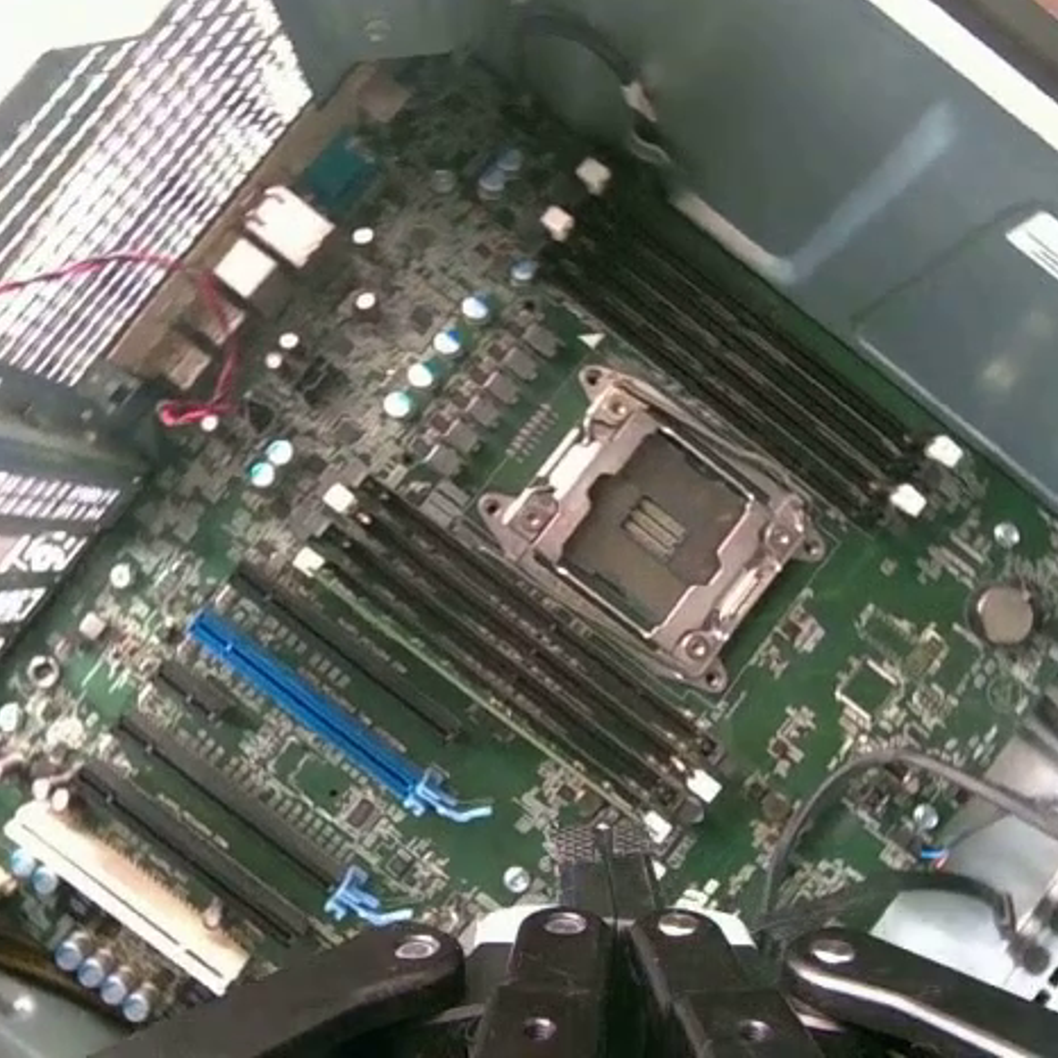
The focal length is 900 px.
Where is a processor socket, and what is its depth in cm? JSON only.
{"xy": [652, 523], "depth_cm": 30.7}
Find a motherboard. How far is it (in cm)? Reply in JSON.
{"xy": [555, 536], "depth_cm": 29.7}
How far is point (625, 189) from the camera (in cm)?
30.9
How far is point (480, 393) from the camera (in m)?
0.304
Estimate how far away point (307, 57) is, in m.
0.251
